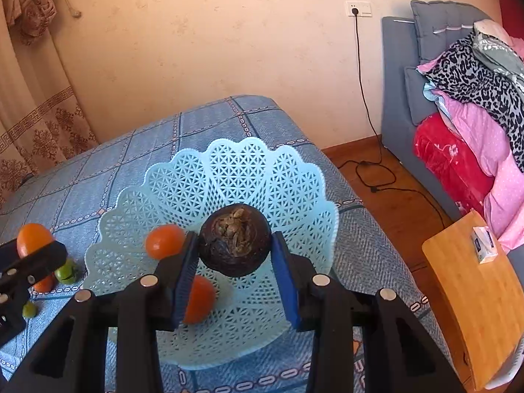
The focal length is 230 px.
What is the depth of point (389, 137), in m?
1.198
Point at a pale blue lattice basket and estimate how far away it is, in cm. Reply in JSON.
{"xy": [180, 191], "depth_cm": 25.2}
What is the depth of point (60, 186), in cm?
40.0
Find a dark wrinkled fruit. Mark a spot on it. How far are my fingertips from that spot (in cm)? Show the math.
Where the fingertips would meet: at (234, 244), depth ≈ 12.9 cm
Dark wrinkled fruit: at (234, 238), depth ≈ 10.5 cm
Forward = object depth - fingertip depth = 10.5 - 12.9 = -2.4 cm
Right of the fingertips ≈ 0.0 cm
Down from the fingertips ≈ -0.9 cm
Straight-line distance = √(forward² + right² + down²) = √((-2.4)² + 0.0² + (-0.9)²) = 2.6 cm
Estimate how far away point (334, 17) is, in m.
0.841
